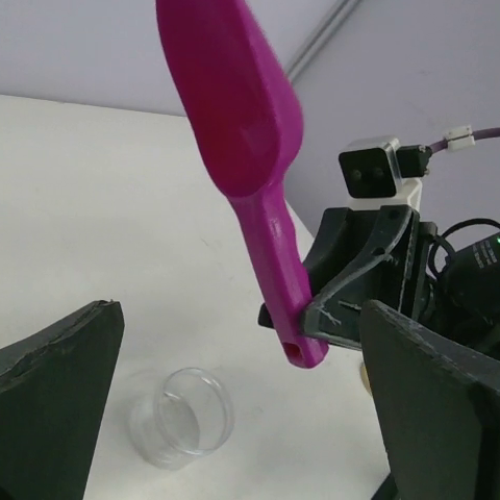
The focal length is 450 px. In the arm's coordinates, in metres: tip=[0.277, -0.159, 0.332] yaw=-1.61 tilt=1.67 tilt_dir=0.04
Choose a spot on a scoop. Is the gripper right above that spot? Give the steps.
Scoop: pixel (231, 83)
Going straight down, the gripper lands: below the image
Gap right in the image ≈ -0.028 m
Gap up in the image ≈ 0.102 m
Image right, in the arm's axes = (cos(yaw), sin(yaw)) = (cos(-1.61), sin(-1.61)) = (-0.039, -0.999)
Image up, in the arm's axes = (-sin(yaw), cos(yaw)) = (0.999, -0.039)
Move = gap right × image right + gap up × image up = -0.028 × (-0.039, -0.999) + 0.102 × (0.999, -0.039) = (0.103, 0.024) m
New position = tip + move = (0.277, -0.159) + (0.103, 0.024) = (0.380, -0.135) m
Distance to move = √(0.103² + 0.024²) = 0.106 m
Lined up (within 0.02 m)? 0.106 ≥ 0.02, so no
